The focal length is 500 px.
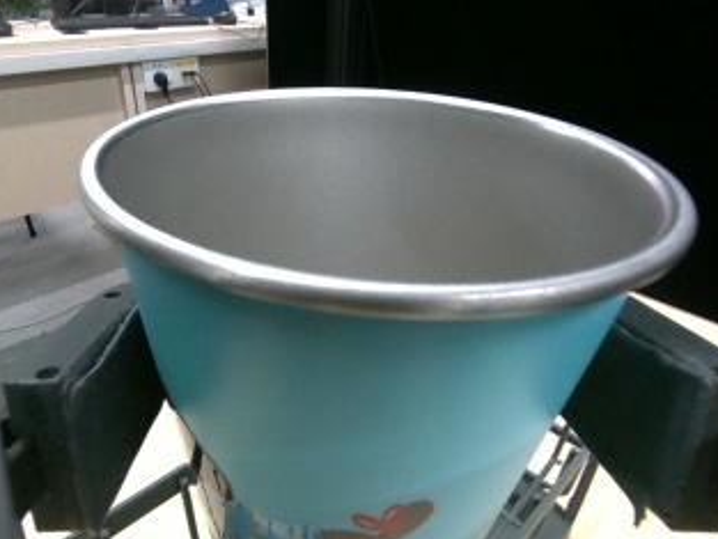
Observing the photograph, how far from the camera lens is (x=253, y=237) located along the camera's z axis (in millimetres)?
117

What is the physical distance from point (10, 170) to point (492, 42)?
122.3 cm

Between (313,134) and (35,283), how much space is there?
1831 mm

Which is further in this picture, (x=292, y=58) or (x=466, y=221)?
(x=292, y=58)

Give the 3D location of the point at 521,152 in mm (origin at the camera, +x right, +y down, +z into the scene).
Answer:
(32, -23, 102)

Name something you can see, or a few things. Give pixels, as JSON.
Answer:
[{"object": "cup", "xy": [379, 407]}]

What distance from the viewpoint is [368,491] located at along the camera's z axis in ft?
0.212

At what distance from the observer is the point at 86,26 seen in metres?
1.391

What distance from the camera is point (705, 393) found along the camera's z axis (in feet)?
0.224

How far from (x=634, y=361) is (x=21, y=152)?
5.036 ft

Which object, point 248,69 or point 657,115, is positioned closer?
point 657,115

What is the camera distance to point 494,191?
0.112 m

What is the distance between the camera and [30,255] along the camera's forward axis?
1.738 metres

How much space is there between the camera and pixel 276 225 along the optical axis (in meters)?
0.122

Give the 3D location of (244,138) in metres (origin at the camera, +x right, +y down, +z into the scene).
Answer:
(-0.025, -0.029, 0.108)

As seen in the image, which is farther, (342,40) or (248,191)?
(342,40)

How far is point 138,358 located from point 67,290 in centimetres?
175.7

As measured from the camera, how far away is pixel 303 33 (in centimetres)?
117.5
